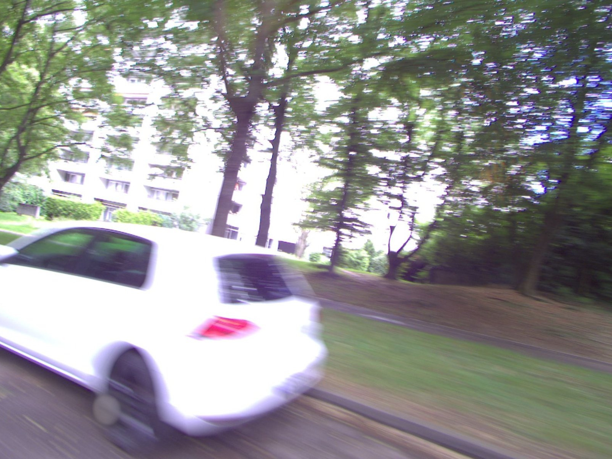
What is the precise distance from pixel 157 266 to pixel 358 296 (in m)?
10.7

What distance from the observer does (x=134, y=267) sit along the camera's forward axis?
276cm

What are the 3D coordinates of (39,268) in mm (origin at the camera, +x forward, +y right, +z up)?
(3117, -2288, -323)

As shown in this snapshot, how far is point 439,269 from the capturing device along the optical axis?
1729 centimetres

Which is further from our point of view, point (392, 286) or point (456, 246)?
point (456, 246)

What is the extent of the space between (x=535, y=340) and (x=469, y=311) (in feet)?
7.25

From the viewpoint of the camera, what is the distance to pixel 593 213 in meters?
14.6

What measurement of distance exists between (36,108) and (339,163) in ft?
39.8

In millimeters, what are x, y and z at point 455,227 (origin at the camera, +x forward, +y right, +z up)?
(17265, 6659, 84)

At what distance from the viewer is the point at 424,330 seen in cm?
873

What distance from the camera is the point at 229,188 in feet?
24.2

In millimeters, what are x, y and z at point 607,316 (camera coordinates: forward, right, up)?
(11699, 8964, -2506)

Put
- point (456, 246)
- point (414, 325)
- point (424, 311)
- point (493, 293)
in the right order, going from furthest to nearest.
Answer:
point (456, 246) > point (493, 293) > point (424, 311) > point (414, 325)

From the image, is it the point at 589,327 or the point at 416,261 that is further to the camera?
the point at 416,261

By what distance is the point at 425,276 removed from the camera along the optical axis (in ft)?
66.5

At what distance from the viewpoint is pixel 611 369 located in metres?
7.74

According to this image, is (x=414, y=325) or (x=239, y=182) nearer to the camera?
(x=239, y=182)

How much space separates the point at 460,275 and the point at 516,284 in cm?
256

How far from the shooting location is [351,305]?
11414 mm

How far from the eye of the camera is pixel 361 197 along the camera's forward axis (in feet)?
65.5

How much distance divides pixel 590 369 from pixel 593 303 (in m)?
7.75

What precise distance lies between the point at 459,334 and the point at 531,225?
8536 mm

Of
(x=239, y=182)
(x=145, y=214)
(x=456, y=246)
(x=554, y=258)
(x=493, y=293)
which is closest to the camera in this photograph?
(x=239, y=182)
